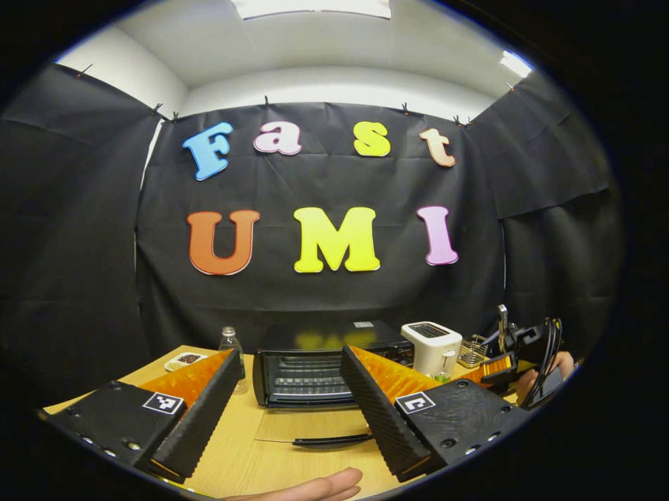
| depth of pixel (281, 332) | 496 mm |
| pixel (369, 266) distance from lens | 899 mm |
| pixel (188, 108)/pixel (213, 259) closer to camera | pixel (213, 259) |
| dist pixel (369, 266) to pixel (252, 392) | 669 mm |
